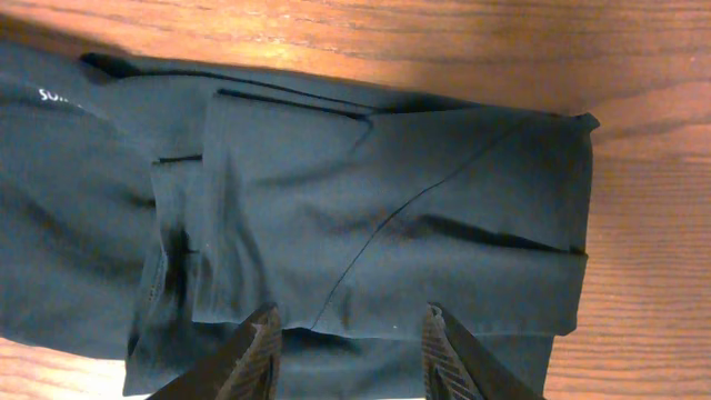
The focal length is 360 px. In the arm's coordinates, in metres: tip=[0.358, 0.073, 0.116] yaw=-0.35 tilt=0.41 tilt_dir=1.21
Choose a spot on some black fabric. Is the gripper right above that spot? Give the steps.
Black fabric: pixel (218, 189)
Going straight down, the gripper lands at: (351, 257)
Gap right in the image ≈ -0.072 m
Gap up in the image ≈ 0.037 m
Image right, in the arm's axes = (cos(yaw), sin(yaw)) = (cos(-0.35), sin(-0.35)) = (0.939, -0.343)
Image up, in the arm's axes = (-sin(yaw), cos(yaw)) = (0.343, 0.939)
Move = gap right × image right + gap up × image up = -0.072 × (0.939, -0.343) + 0.037 × (0.343, 0.939) = (-0.055, 0.059) m
Goal = tip + move = (0.358, 0.073) + (-0.055, 0.059) = (0.303, 0.132) m
Length of the move = √((-0.055)² + 0.059²) = 0.081 m
Lined up (within 0.02 m)? 0.081 ≥ 0.02, so no
